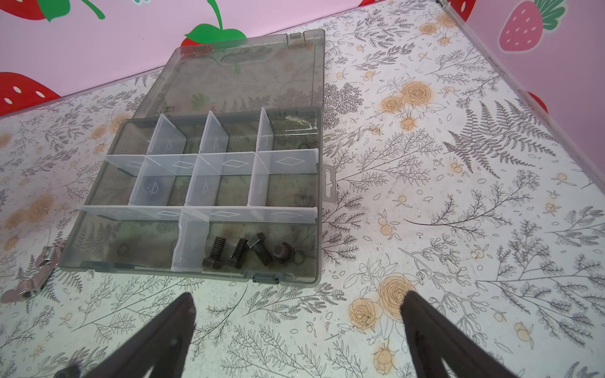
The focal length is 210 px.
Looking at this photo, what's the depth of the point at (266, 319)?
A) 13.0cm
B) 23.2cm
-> B)
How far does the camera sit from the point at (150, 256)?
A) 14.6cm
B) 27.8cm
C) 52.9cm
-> B)
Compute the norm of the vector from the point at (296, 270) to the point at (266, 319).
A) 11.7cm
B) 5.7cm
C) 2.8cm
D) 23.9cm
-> B)
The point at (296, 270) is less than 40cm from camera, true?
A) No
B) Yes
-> B)
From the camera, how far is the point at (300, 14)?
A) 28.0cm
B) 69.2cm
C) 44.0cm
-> C)
